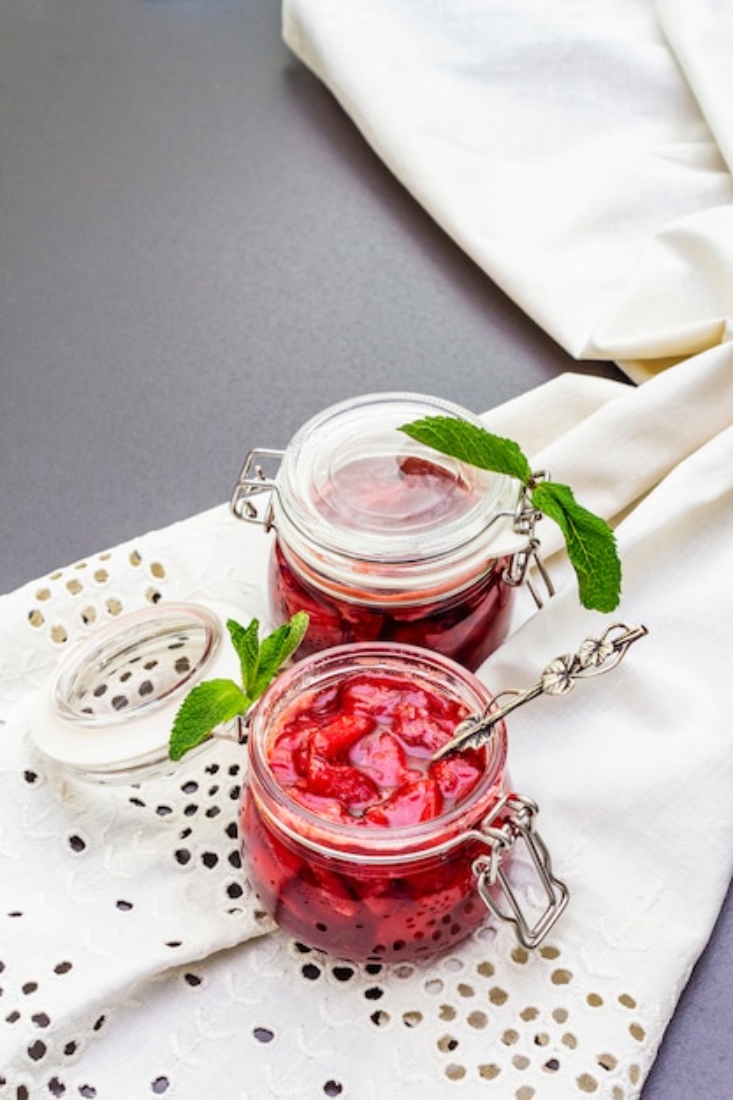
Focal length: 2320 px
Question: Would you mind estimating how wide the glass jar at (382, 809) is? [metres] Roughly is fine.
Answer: Roughly 0.10 metres

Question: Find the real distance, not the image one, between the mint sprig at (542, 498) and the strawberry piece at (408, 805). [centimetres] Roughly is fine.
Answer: Roughly 13 centimetres

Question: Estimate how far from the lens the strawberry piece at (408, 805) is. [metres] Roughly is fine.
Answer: Roughly 0.74 metres

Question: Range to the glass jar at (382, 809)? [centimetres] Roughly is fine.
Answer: Roughly 74 centimetres

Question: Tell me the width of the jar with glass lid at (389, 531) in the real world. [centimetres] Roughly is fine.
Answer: Roughly 10 centimetres

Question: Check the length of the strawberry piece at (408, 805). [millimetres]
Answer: Roughly 25 millimetres

